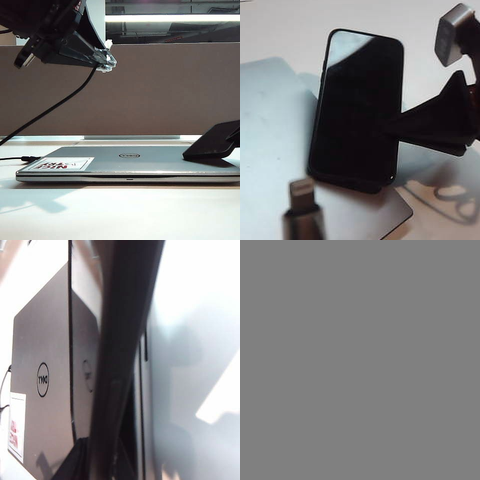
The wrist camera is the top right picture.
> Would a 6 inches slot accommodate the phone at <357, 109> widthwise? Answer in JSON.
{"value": true}
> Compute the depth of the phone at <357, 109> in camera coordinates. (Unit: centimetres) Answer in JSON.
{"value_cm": 33.0}
